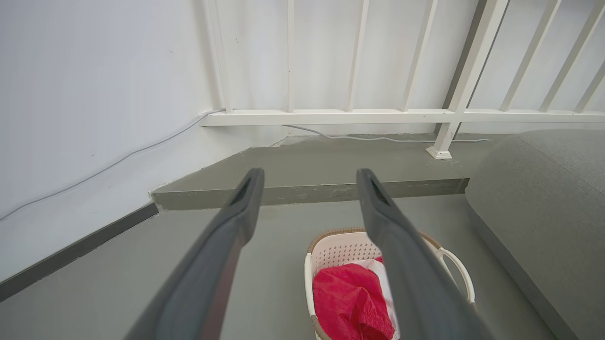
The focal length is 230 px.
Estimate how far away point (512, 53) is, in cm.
87.9
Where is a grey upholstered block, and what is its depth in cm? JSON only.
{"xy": [536, 184], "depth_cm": 46.2}
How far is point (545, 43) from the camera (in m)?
0.778
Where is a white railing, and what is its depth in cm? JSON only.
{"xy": [450, 116], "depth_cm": 80.9}
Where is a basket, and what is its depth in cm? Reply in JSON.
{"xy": [343, 246], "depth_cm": 53.8}
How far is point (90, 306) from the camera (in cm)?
48.9
